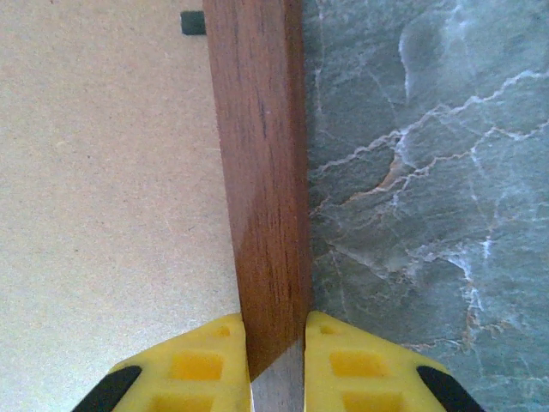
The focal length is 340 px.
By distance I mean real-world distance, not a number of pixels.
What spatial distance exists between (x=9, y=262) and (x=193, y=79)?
9.8 centimetres

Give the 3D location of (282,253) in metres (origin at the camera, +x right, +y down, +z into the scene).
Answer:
(0.001, 0.011, 0.076)

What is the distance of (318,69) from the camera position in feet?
0.237

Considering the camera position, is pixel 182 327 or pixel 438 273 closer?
pixel 438 273

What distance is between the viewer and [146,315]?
0.110 m

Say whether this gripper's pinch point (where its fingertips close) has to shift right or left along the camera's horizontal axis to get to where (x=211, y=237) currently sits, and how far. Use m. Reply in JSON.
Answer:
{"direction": "left", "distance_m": 0.019}

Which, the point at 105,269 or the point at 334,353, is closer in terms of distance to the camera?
the point at 334,353

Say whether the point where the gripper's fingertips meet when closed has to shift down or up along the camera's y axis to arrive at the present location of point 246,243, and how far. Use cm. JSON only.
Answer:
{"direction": "up", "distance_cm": 2.6}

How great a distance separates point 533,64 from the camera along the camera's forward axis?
0.063 meters

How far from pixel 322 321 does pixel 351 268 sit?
0.050ft

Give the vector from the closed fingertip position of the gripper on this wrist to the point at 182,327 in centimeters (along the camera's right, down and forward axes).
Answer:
(-3.2, 0.5, 1.5)

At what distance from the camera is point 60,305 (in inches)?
4.68

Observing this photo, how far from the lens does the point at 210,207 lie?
90mm

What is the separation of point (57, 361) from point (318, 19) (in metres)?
0.154

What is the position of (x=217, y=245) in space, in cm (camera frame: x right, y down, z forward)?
(-1.7, 1.2, 9.4)

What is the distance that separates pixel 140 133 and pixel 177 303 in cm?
5.3

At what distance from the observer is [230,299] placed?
0.100m

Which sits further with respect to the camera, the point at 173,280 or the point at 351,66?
the point at 173,280

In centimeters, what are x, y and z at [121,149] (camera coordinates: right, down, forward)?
(-4.2, -1.4, 8.9)

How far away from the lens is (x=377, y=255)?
0.277 feet

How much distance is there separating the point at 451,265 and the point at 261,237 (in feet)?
0.153

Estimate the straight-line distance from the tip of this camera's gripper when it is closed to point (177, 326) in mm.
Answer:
37

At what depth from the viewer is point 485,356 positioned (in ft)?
0.288

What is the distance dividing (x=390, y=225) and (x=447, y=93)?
32 millimetres

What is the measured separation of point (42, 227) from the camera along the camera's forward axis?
107 mm
